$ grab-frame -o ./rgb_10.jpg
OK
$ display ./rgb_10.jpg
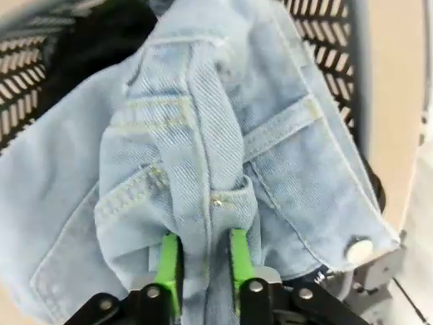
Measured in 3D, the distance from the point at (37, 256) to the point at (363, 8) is 21 cm.
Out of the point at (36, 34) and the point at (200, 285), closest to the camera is the point at (200, 285).
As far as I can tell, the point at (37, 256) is 13 cm from the camera.
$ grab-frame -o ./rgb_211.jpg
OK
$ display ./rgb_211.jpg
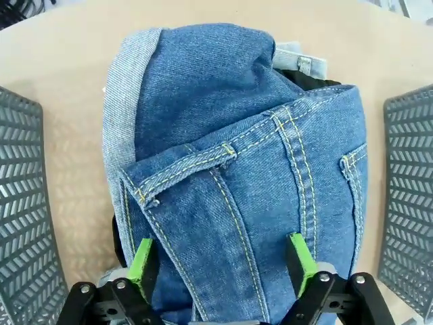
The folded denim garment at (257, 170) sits 13 cm from the camera.
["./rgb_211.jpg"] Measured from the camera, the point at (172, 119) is 15 cm away.
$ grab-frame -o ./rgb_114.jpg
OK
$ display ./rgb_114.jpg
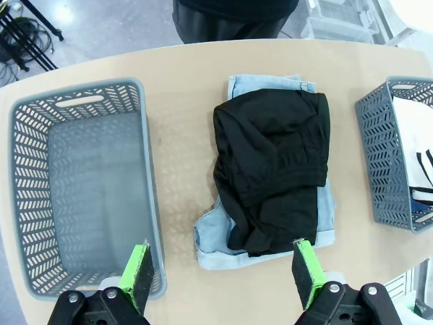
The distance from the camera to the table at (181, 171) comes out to 46 cm.
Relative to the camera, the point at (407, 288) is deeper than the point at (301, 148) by 22 cm.
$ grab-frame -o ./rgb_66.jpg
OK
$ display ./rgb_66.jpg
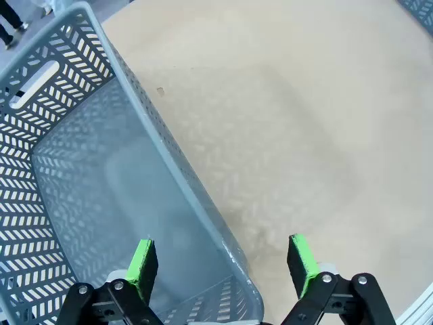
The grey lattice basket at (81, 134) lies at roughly 28 cm from the camera.
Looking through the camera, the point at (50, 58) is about 20 cm away.
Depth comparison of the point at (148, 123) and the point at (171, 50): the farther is the point at (171, 50).
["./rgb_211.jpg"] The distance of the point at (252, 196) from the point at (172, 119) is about 7 cm.
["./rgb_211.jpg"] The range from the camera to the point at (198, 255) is 13 cm.
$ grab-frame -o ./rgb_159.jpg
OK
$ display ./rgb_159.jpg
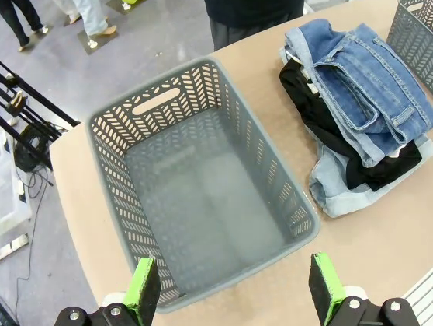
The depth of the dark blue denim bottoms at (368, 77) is 36 cm.
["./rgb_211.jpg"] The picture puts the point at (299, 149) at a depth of 13 cm.
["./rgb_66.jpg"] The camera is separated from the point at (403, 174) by 23 cm.
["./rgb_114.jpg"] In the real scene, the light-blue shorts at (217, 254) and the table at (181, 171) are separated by 15 cm, point to point.
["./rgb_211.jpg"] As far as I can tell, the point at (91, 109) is 24 cm from the camera.
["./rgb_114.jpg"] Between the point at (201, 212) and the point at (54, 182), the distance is 28 cm.
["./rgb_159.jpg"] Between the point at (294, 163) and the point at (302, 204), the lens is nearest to the point at (302, 204).
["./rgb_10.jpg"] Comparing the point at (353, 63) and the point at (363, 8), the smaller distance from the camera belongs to the point at (363, 8).
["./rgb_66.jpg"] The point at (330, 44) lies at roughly 26 cm from the camera.
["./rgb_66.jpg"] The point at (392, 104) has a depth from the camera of 24 cm.
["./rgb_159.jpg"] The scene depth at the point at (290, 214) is 38 cm.
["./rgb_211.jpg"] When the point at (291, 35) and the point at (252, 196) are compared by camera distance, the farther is the point at (291, 35).
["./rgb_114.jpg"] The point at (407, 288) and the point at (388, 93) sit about 70 cm from each other.
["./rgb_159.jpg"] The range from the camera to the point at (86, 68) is 185 cm.
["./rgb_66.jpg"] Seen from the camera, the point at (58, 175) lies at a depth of 28 cm.
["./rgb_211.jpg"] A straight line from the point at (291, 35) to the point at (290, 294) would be 27 cm long.
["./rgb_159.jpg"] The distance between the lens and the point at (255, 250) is 41 cm.
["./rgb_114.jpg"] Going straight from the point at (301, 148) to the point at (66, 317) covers 42 cm.
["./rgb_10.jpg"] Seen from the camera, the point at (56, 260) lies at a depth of 14 cm.
